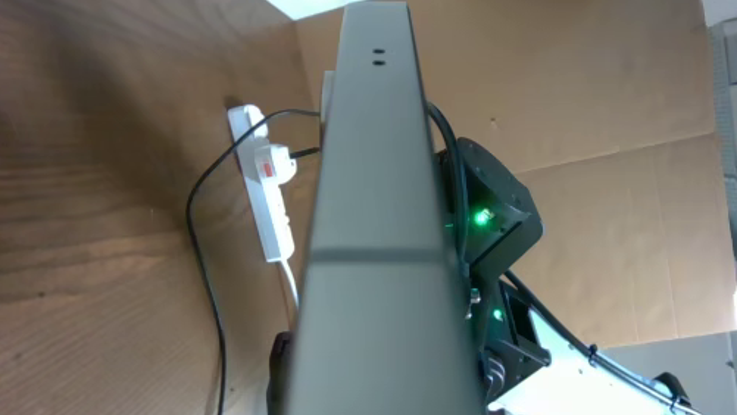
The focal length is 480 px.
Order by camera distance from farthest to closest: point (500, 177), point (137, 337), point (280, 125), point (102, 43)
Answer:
point (280, 125), point (102, 43), point (137, 337), point (500, 177)

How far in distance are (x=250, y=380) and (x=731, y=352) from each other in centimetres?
397.5

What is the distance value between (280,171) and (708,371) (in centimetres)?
394.6

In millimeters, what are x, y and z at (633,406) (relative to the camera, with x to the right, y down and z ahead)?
(193, 145, 334)

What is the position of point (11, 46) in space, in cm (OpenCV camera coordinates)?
(-23.3, -10.5, 32.0)

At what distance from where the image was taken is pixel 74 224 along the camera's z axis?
0.340 m

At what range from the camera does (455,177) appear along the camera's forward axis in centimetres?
24.6

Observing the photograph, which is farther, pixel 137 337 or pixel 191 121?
pixel 191 121

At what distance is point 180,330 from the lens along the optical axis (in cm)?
43.1

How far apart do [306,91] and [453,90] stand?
30.4cm

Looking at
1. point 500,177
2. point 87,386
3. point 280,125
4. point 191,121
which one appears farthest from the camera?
point 280,125

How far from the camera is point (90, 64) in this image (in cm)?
38.9

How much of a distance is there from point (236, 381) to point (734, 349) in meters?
3.990

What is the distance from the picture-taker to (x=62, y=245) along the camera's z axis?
0.326 m

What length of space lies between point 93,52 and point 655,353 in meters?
3.947

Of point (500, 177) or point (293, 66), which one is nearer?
point (500, 177)

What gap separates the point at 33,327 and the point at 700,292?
1116 millimetres

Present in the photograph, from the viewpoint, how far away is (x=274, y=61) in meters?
0.846

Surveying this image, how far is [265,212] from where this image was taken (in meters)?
0.630

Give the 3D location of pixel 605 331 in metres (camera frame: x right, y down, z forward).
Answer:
(0.511, 0.268, 1.001)

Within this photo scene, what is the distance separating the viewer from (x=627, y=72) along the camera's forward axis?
2.946 ft

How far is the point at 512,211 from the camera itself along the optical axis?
252 millimetres

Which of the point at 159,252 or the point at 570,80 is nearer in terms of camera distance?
the point at 159,252
